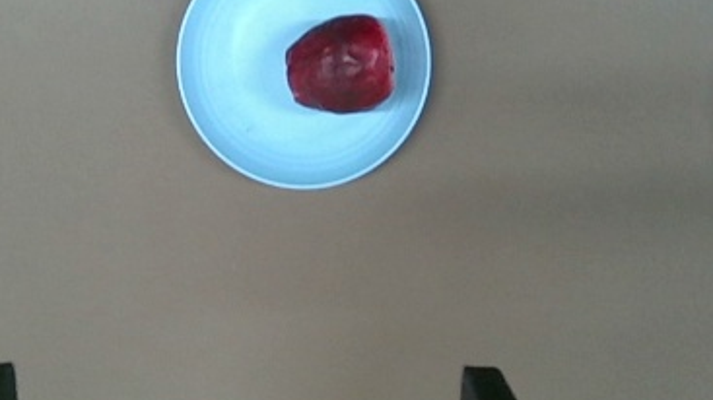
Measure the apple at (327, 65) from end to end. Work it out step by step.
Real size ≈ 7.7 cm
Opposite edges: (288, 70), (393, 59)
Size in the image = sqrt((393 - 288)^2 + (70 - 59)^2) = 106 px
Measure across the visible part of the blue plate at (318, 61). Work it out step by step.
Real size ≈ 19.8 cm
Opposite edges: (177, 61), (430, 61)
Size in the image = 430 - 177 = 253 px
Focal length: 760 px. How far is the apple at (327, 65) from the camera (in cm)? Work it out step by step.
Depth = focal length * real size / size in the image = 760 * 7.7 / 106 = 55.2 cm
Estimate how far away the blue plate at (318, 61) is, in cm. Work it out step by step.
Depth = focal length * real size / size in the image = 760 * 19.8 / 253 = 59.5 cm
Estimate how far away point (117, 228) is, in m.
0.651
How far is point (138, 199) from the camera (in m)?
0.645
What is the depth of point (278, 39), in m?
0.607
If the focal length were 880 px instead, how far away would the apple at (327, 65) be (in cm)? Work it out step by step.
Depth = focal length * real size / size in the image = 880 * 7.7 / 106 = 63.9 cm
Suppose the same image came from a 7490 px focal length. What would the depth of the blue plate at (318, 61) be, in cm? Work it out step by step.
Depth = focal length * real size / size in the image = 7490 * 19.8 / 253 = 586.2 cm
